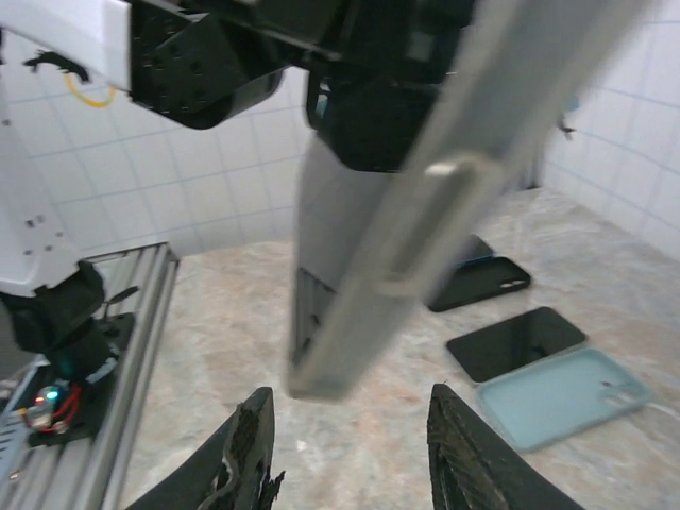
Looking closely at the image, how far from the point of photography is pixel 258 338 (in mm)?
526

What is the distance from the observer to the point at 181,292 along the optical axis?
634mm

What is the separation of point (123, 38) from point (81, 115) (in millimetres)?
532

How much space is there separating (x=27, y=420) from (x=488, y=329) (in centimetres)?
51.0

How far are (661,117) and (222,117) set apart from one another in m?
0.614

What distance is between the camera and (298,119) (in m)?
0.715

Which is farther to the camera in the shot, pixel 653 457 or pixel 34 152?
pixel 34 152

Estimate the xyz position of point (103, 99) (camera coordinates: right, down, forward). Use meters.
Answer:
(-0.373, -0.242, 0.638)

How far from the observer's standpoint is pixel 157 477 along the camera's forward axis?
37.8 centimetres

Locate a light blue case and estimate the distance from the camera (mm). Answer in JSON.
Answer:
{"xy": [563, 398], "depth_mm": 397}

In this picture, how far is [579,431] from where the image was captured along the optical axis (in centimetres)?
37.0

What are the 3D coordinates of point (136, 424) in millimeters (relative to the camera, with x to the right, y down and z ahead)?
(-220, 179, 437)

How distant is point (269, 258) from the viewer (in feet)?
2.265

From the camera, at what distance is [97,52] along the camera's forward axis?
223 mm

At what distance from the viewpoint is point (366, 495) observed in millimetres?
344

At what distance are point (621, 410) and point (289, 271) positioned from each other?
1.480 ft

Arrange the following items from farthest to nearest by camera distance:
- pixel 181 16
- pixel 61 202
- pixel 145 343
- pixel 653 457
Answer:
pixel 61 202
pixel 145 343
pixel 653 457
pixel 181 16

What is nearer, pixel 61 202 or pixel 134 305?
pixel 134 305
